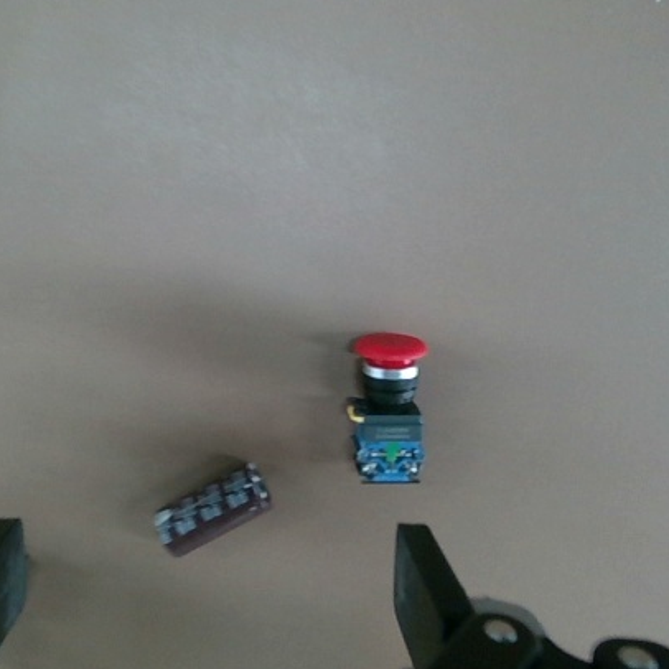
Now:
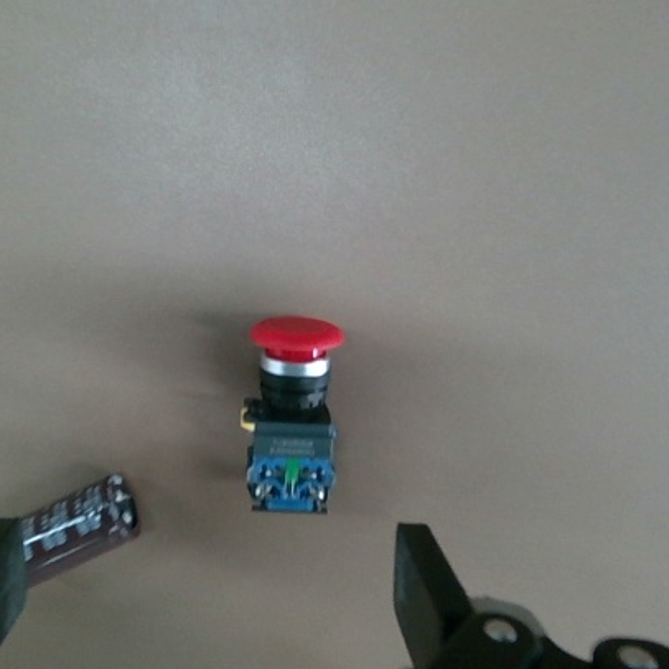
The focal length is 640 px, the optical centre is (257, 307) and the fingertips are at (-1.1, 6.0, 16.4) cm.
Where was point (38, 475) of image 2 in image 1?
[188, 464]
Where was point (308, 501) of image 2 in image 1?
[405, 474]
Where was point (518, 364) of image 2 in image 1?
[561, 364]
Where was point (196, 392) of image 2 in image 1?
[310, 395]
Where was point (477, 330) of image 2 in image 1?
[528, 338]
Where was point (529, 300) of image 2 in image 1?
[567, 313]
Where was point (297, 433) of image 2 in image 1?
[395, 423]
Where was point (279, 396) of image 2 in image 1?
[380, 395]
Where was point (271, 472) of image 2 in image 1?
[376, 453]
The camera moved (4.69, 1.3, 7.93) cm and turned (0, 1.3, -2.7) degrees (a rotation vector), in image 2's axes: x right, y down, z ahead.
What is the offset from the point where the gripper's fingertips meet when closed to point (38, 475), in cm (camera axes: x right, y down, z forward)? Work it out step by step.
In image 1: (188, 464)
Lens distortion: small
With the camera's turn undone = (188, 464) rotated by (0, -1.3, 2.7) degrees = (166, 461)
Disparity in x = 166 - 38 = 128 px
Pixels from centre = 166 - 257 = -91 px
Depth = (focal length * move right - pixels from centre * move ahead) / disparity = (640 * 4.69 - (-91) * 7.93) / 128 = (3001.6 - (-721.63)) / 128 = 3723.23 / 128 = 29.1 cm
Right of the camera = (x - centre x) * depth / focal length = (38 - 257) * 29.1 / 640 = -10.0 cm
Down from the camera = (y - centre y) * depth / focal length = (475 - 307) * 29.1 / 640 = 7.6 cm
From the fingertips = (right, down, depth) - fingertips = (-10.0, 7.6, 29.1) - (-1.1, 6.0, 16.4) = (-8.9, 1.6, 12.7) cm
Would the fingertips close on that exact spot? no
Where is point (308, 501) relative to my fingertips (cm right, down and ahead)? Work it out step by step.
In image 1: (405, 474)
Lens distortion: small
With the camera's turn undone = (405, 474) rotated by (0, -1.3, 2.7) degrees = (382, 480)
Disparity in x = 382 - 308 = 74 px
Pixels from centre = 382 - 257 = 125 px
Depth = (focal length * move right - pixels from centre * move ahead) / disparity = (640 * 4.69 - 125 * 7.93) / 74 = (3001.6 - 991.25) / 74 = 2010.35 / 74 = 27.2 cm
Right of the camera = (x - centre x) * depth / focal length = (308 - 257) * 27.2 / 640 = 2.2 cm
Down from the camera = (y - centre y) * depth / focal length = (501 - 307) * 27.2 / 640 = 8.2 cm
From the fingertips = (right, down, depth) - fingertips = (2.2, 8.2, 27.2) - (-1.1, 6.0, 16.4) = (3.3, 2.2, 10.8) cm
Would the fingertips close on that exact spot? no
